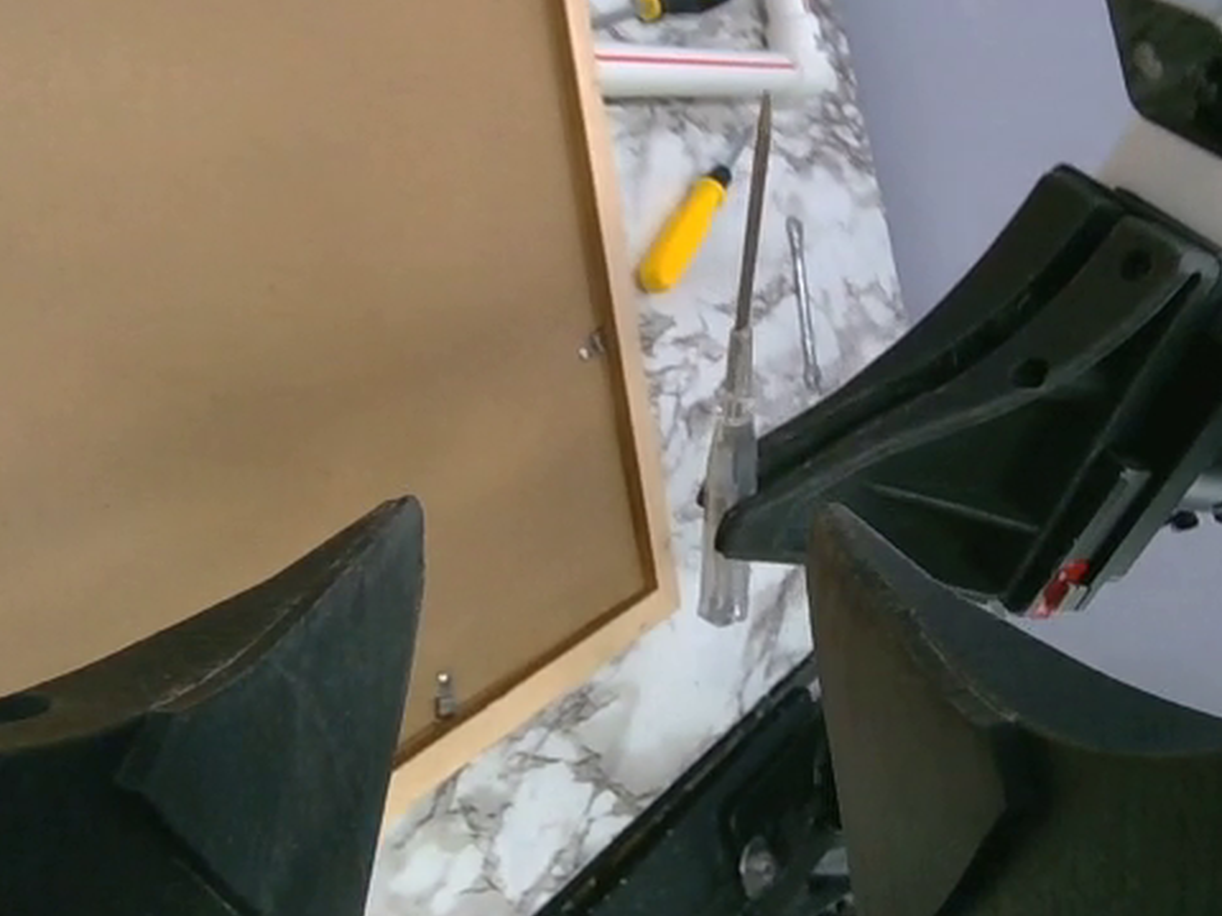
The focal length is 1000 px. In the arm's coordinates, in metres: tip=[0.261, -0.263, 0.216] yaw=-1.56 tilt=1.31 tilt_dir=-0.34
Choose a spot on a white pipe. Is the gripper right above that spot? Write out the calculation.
White pipe: at (636, 72)
Going straight down, the gripper lands at: (81, 583)
Gap right in the image: about 0.210 m
Gap up in the image: about 0.252 m
Image right, in the arm's axes = (cos(yaw), sin(yaw)) = (cos(-1.56), sin(-1.56)) = (0.011, -1.000)
Image up, in the arm's axes = (-sin(yaw), cos(yaw)) = (1.000, 0.011)
Move = gap right * image right + gap up * image up = 0.210 * (0.011, -1.000) + 0.252 * (1.000, 0.011) = (0.254, -0.207) m
New position = tip + move = (0.261, -0.263) + (0.254, -0.207) = (0.515, -0.470) m
Distance to move = sqrt(0.254^2 + (-0.207)^2) = 0.328 m
Lined up (within 0.02 m)? 0.328 >= 0.02, so no
